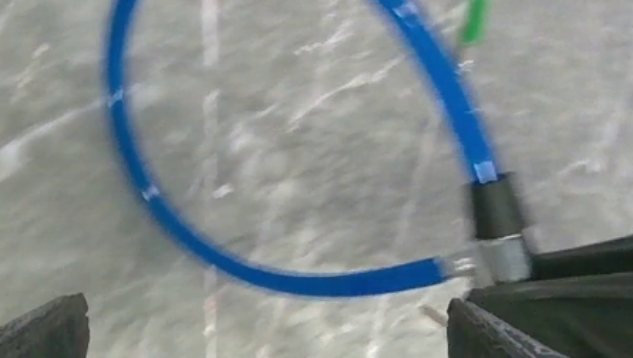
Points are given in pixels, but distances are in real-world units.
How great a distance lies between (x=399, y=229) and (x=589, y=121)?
284mm

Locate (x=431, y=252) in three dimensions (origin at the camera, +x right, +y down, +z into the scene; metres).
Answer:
(0.087, 0.056, 0.466)

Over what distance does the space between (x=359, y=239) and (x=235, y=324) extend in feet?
0.368

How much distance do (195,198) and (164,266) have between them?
4.6 centimetres

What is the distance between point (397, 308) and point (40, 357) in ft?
1.132

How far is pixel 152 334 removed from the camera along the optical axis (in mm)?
334

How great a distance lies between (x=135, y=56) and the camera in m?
0.365

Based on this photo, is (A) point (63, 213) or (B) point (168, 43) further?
(B) point (168, 43)

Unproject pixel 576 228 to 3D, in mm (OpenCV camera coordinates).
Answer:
(241, 46, 576)

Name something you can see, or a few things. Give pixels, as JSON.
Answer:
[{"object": "cable", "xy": [317, 283]}]

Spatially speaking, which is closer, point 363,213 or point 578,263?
point 578,263

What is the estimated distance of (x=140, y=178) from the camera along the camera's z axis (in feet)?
1.127

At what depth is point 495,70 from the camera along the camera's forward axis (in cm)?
55.2

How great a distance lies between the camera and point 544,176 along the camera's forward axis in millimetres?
563

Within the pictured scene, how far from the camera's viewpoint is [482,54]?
54.8 centimetres

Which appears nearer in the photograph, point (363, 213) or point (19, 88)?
point (19, 88)

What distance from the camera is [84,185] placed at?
13.06 inches

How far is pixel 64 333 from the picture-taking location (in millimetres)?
127
